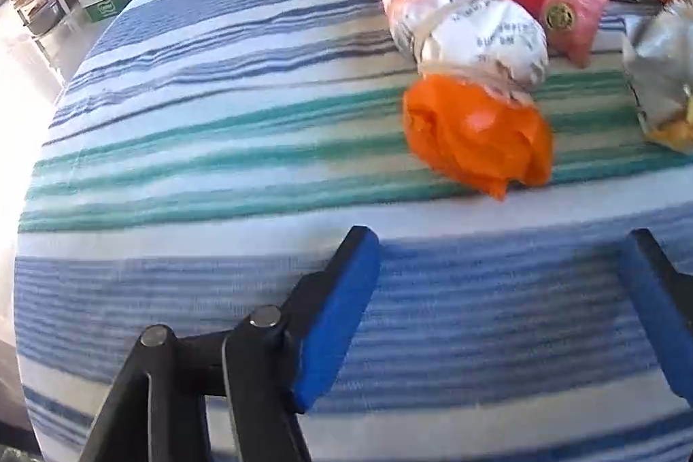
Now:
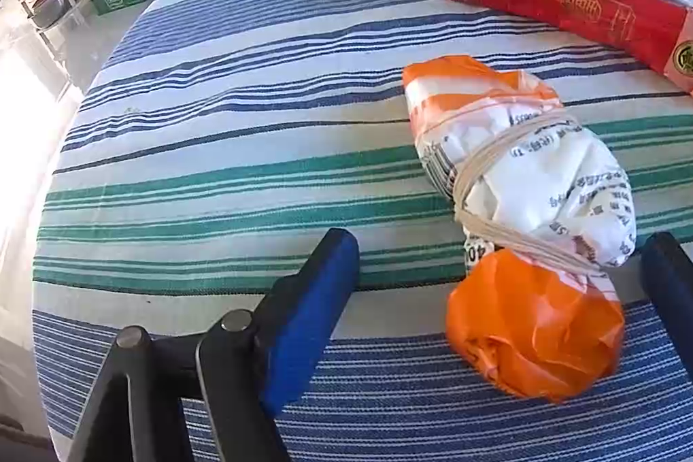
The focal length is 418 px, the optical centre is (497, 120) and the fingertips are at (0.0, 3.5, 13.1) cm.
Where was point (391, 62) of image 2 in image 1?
[304, 40]
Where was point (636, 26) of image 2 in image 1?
out of view
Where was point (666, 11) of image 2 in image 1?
out of view
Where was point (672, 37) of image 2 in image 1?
out of view
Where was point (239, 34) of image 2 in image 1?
[194, 24]
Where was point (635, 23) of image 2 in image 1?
out of view
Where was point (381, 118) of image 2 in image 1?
[289, 85]
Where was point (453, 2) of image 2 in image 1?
out of view
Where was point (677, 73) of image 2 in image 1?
[549, 33]
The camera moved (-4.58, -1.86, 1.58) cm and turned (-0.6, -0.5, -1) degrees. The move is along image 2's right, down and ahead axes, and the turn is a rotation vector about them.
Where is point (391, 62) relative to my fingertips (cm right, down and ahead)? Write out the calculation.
Match in image 1: (304, 40)
Lens distortion: too large to triangulate
Estimated depth ≈ 16.7 cm
Right of the camera ≈ -4.4 cm
Down from the camera ≈ -2.4 cm
Offset = (right, down, depth) - fingertips = (-4.4, -2.4, 16.7) - (0.0, 3.5, 13.1) = (-4.4, -5.9, 3.6) cm
Is that point where the fingertips would close? no
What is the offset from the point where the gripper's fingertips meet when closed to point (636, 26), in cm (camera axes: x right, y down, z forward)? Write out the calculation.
Match in image 1: out of view, so can't triangulate
Estimated depth ≈ 14.9 cm
Right of the camera ≈ 5.2 cm
Down from the camera ≈ -3.6 cm
Offset = (right, down, depth) - fingertips = (5.2, -3.6, 14.9) - (0.0, 3.5, 13.1) = (5.2, -7.1, 1.8) cm
Is that point where the fingertips would close? no
